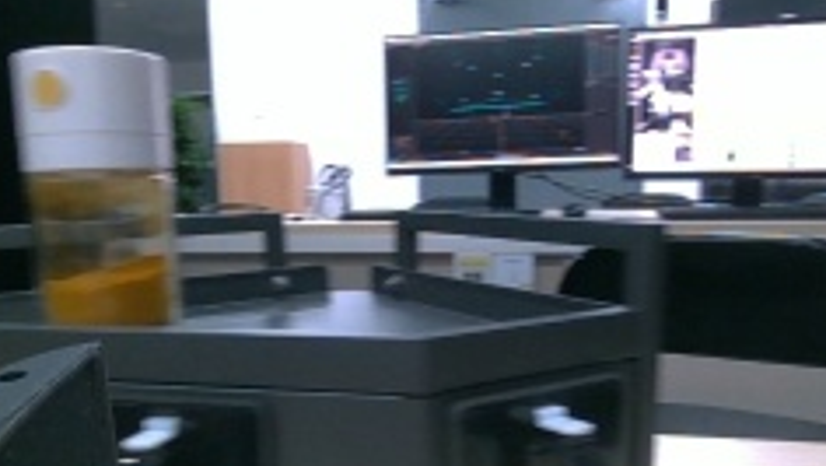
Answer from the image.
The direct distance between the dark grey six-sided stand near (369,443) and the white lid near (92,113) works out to 145 millimetres.
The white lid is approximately 50 millimetres in width.
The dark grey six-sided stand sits 217 millimetres from the camera.
